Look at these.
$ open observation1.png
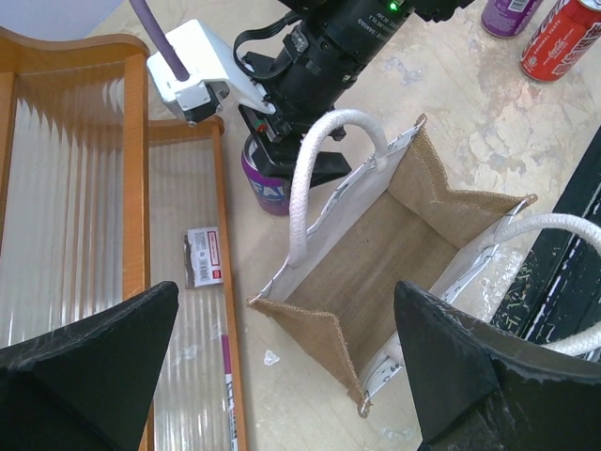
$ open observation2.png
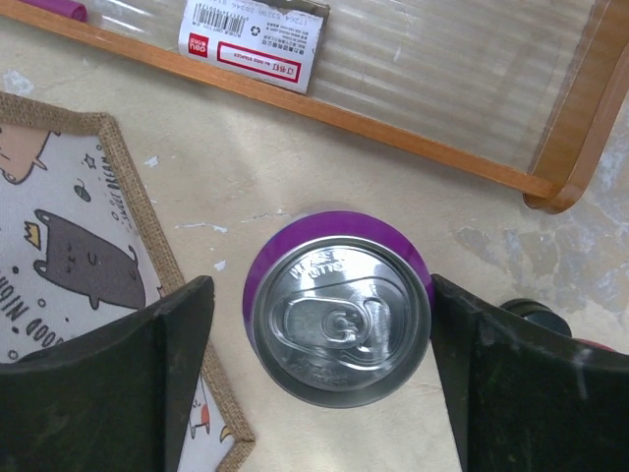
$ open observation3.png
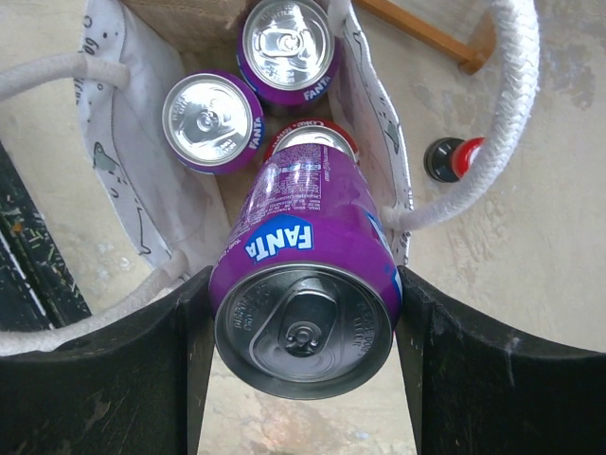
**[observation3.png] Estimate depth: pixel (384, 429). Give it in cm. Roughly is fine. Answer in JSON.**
{"estimate_cm": 41}

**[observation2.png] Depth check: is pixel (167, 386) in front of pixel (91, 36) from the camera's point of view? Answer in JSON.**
{"estimate": true}

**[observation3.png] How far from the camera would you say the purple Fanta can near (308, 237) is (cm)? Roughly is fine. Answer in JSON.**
{"estimate_cm": 11}

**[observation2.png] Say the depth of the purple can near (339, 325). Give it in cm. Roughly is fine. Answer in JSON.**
{"estimate_cm": 12}

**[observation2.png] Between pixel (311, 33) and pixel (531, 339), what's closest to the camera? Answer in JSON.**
{"estimate": "pixel (531, 339)"}

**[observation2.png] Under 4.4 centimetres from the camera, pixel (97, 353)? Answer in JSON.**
{"estimate": false}

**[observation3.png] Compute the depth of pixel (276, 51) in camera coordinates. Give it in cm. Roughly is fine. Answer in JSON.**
{"estimate_cm": 22}

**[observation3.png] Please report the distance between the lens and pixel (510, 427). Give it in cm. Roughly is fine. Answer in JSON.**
{"estimate_cm": 6}

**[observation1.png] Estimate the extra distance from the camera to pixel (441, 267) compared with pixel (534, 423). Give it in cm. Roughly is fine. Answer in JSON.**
{"estimate_cm": 37}

